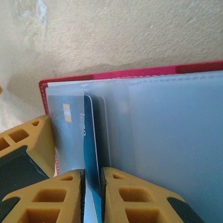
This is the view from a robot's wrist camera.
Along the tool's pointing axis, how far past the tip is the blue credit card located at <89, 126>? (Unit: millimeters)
Roughly 13 millimeters.
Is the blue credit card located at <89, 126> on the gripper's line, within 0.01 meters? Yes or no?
No.
